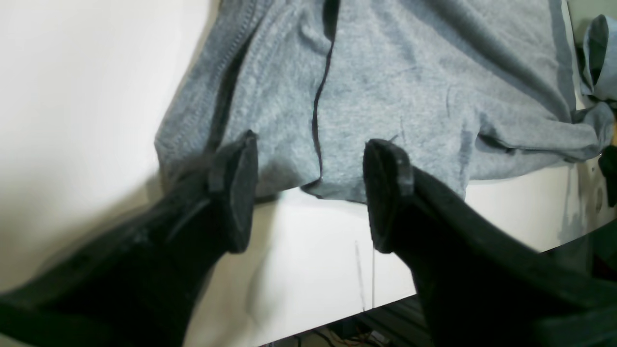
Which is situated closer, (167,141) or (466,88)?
(167,141)

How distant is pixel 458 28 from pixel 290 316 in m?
0.313

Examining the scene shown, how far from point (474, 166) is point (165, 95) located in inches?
11.53

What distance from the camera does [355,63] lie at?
0.182 m

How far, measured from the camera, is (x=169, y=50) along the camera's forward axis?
142mm

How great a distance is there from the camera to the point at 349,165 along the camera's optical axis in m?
0.183

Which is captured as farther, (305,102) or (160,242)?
(305,102)

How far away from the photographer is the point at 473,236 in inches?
2.34

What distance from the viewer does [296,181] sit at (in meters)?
0.161

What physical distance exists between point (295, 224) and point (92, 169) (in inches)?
4.42

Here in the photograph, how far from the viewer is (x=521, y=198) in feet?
1.154

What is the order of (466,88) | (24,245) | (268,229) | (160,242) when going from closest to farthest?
1. (160,242)
2. (24,245)
3. (268,229)
4. (466,88)

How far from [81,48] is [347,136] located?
151 millimetres

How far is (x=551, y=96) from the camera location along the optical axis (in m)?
0.382

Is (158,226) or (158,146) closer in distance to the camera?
(158,226)

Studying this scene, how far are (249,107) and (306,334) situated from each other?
0.495ft

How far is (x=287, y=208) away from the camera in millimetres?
173

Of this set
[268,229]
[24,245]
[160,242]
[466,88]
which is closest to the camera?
[160,242]

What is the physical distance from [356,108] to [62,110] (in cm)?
16.2

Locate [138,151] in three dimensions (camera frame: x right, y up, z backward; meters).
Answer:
(-0.089, 0.013, -0.133)

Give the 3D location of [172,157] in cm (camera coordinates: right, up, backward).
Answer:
(-7.5, 1.0, -13.9)

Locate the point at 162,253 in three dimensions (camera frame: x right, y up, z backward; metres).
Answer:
(-0.036, -0.018, -0.063)

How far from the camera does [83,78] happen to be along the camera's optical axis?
123 millimetres
